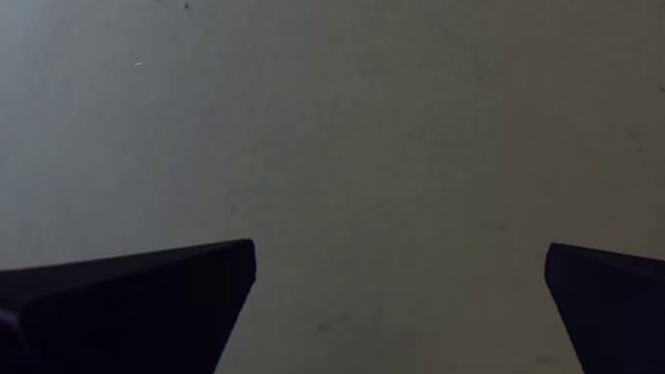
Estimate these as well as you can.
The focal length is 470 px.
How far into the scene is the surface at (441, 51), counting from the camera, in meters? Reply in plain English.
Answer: 0.458 m or so.
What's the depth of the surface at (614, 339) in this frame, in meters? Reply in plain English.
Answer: Its depth is about 0.072 m.
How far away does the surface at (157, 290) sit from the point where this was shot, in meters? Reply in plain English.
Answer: Close to 0.074 m.
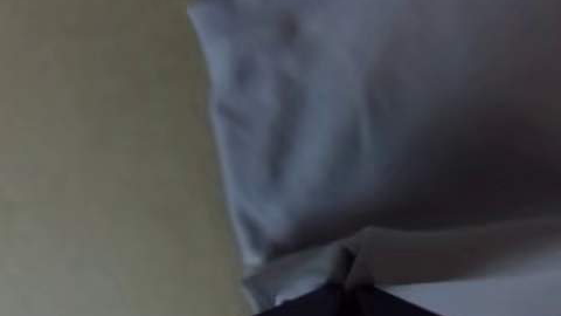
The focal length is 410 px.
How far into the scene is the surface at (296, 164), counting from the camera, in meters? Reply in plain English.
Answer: 0.179 m or so.
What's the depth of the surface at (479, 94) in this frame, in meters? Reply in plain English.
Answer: Its depth is about 0.172 m.
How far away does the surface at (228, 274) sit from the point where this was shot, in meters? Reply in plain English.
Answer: Close to 0.181 m.
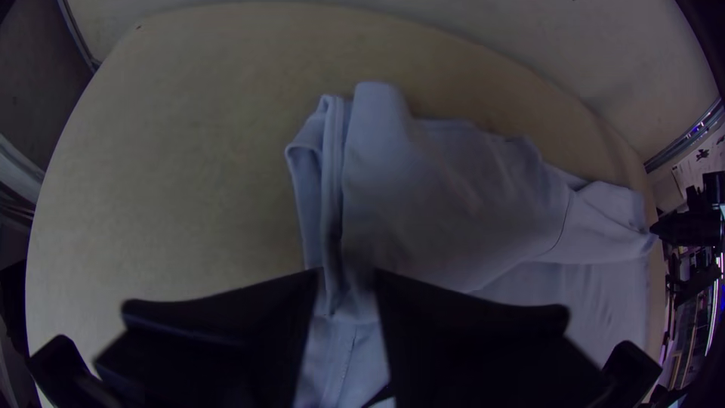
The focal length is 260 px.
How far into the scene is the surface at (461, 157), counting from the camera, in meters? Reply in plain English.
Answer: 0.179 m or so.
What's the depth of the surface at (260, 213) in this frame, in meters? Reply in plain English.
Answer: Its depth is about 0.153 m.
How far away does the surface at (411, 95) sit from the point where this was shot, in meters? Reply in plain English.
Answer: Close to 0.206 m.
